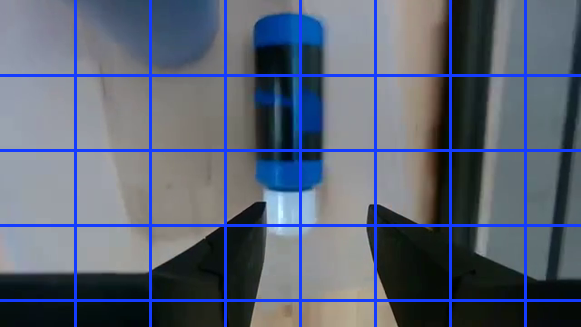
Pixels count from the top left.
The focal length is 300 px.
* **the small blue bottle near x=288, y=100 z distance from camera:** 12.7 centimeters
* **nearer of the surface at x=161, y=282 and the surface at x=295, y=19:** the surface at x=161, y=282
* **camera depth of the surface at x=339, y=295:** 18.8 centimeters
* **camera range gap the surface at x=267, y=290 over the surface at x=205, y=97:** 2.4 centimeters
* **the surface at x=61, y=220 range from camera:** 14.4 centimeters
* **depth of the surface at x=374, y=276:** 19.2 centimeters
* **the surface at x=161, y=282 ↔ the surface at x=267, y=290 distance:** 15.2 centimeters
